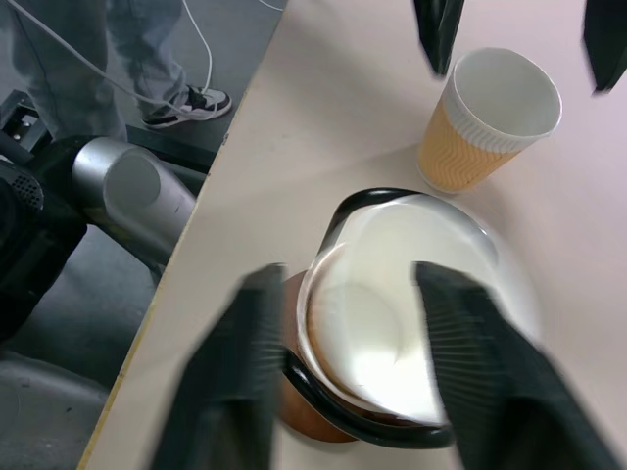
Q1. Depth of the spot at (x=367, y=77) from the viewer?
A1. approx. 34.1 cm

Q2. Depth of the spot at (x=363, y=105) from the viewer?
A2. approx. 32.9 cm

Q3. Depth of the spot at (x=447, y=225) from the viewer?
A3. approx. 13.5 cm

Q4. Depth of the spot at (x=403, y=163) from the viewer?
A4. approx. 31.1 cm

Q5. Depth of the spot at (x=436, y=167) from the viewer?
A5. approx. 27.8 cm

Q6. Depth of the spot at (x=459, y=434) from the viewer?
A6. approx. 7.2 cm

